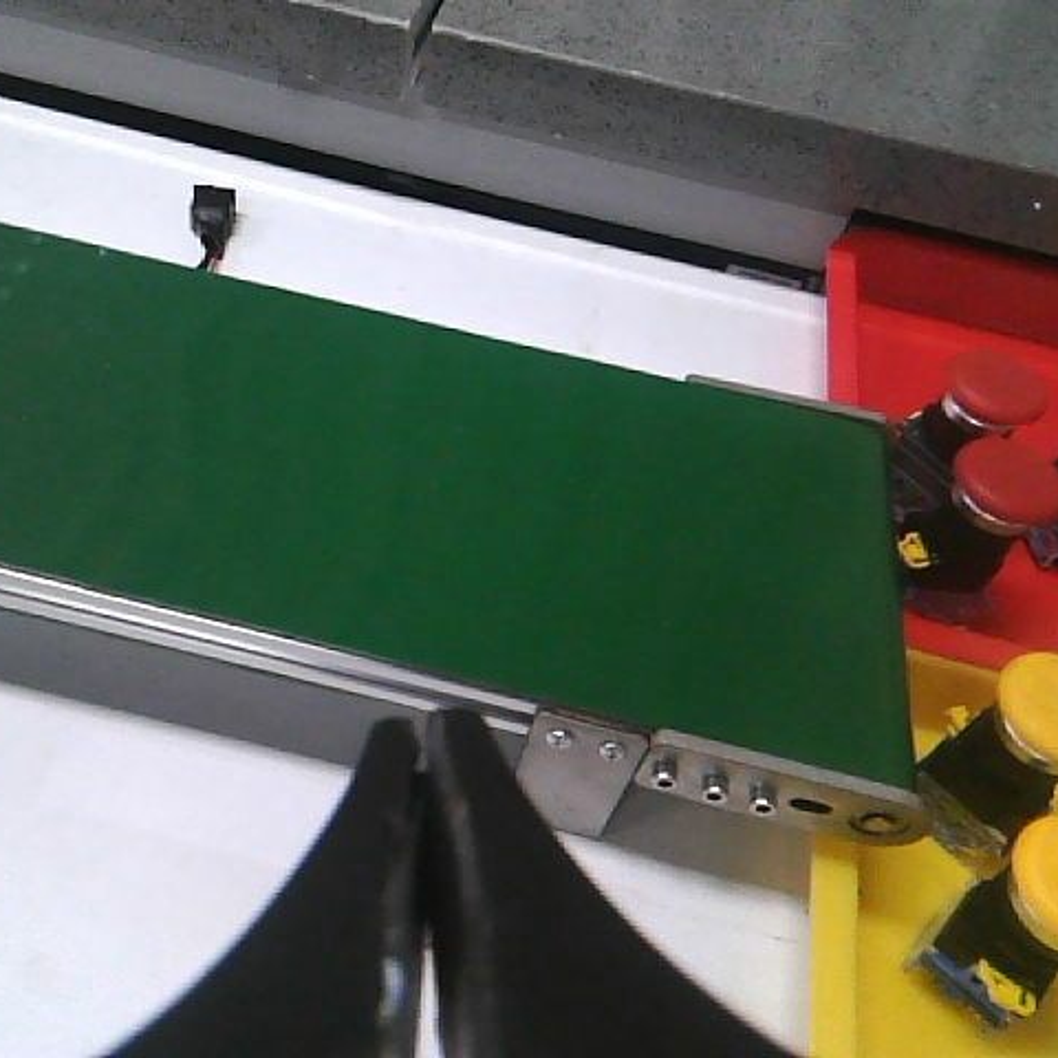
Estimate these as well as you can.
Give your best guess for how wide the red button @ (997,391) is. Approximately 3.5 cm.
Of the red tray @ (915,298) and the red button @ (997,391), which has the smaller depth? The red button is closest.
